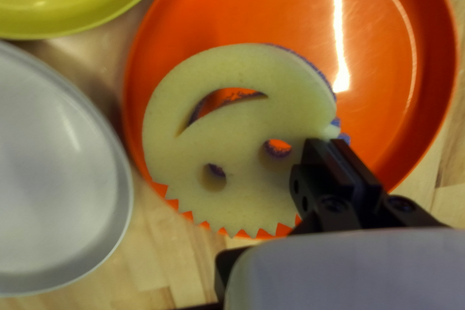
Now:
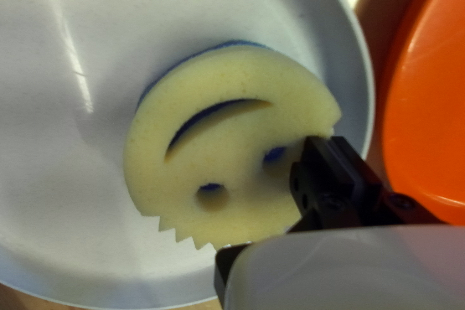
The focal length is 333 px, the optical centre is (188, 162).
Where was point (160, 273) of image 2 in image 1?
[26, 271]
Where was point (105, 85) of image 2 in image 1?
out of view
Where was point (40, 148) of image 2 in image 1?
out of view
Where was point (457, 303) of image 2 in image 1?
on the gripper
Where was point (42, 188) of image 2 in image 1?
out of view
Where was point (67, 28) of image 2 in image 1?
out of view
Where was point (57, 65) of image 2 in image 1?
out of view
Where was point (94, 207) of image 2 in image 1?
out of view
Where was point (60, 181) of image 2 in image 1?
out of view
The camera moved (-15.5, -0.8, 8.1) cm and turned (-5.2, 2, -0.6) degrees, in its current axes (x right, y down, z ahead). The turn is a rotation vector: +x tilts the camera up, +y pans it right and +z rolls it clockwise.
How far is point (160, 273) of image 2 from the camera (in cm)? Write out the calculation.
In image 1: (26, 271)
Lens distortion: small
Without the rotation = (26, 271) rotated by (5.2, -2, 0.6) degrees = (15, 238)
Disparity in x = 15 - 160 = -145 px
Pixels from centre = 15 - 188 = -173 px
Depth = (focal length * move right - pixels from centre * move ahead) / disparity = (333 * (-15.5) - (-173) * 8.1) / (-145) = (-5161.5 - (-1401.3)) / (-145) = -3760.2 / (-145) = 25.9 cm
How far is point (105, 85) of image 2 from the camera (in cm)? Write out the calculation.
In image 1: out of view, so can't triangulate
Estimated depth ≈ 17.2 cm
